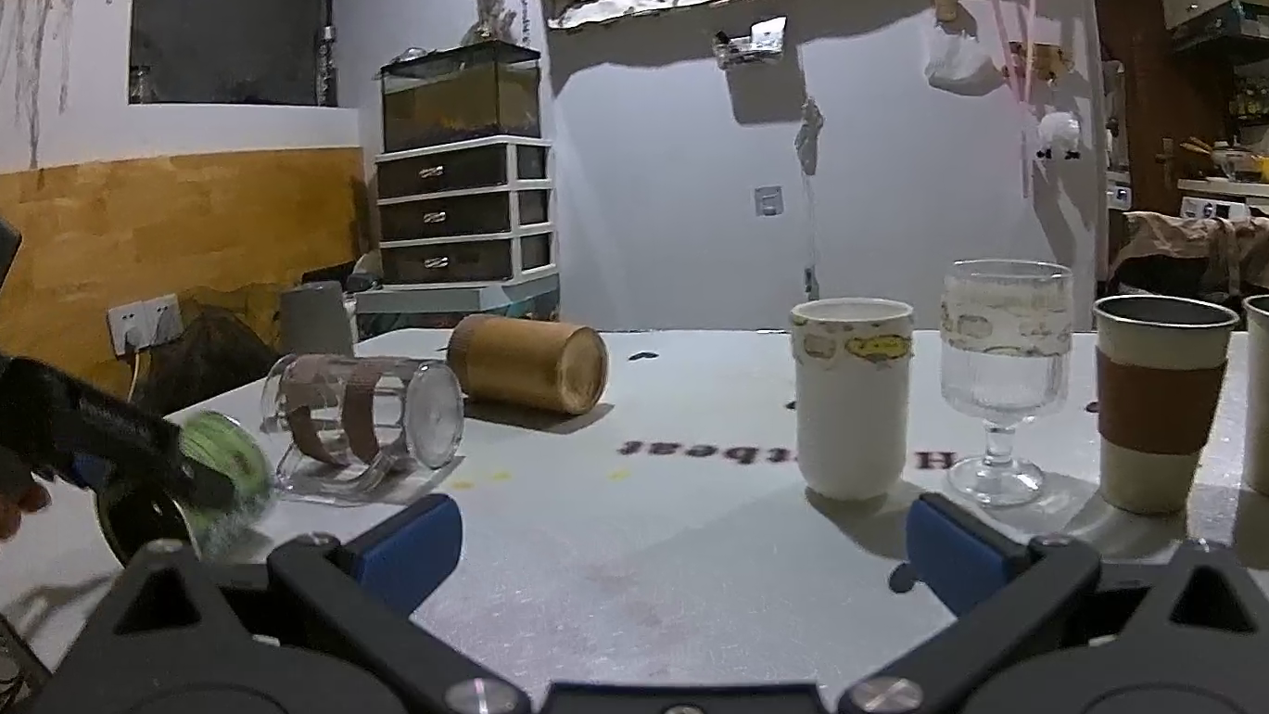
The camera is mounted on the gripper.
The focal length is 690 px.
[request] If one person said the tan cup located at (1161, 348) is left of the white paper cup located at (852, 348) and another said the white paper cup located at (852, 348) is left of the tan cup located at (1161, 348), which claim would be wrong, the first claim or the second claim?
1) the second claim 2) the first claim
[reply] 2
[request] Which side of the image centre is crowded by the tan cup located at (1161, 348), left or right?
1) left 2) right
[reply] 2
